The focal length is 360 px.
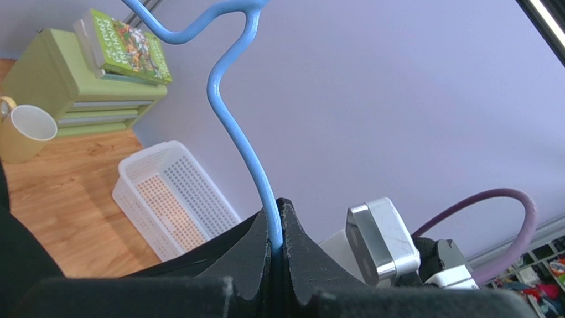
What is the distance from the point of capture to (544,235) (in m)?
0.77

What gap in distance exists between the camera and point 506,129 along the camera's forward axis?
0.77 metres

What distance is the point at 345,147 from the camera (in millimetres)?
885

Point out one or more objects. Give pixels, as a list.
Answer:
- blue wire (240,133)

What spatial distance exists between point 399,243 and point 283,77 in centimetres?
76.2

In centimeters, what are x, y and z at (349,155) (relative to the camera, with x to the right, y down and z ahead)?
(16.5, -0.8, 88.6)

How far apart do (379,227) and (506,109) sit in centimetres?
72.5

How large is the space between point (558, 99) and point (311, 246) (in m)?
0.85

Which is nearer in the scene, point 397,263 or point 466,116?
point 397,263

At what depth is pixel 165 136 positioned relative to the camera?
104.8 centimetres

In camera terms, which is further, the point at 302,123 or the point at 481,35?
the point at 302,123

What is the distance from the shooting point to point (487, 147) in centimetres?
78.6

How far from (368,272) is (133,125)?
1.03m

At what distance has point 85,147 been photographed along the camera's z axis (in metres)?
0.87

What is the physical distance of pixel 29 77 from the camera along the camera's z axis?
745 millimetres

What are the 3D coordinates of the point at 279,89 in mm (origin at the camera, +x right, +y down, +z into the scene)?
(-8, -176, 912)

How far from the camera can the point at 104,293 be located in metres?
0.03

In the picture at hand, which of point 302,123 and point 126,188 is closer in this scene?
point 126,188
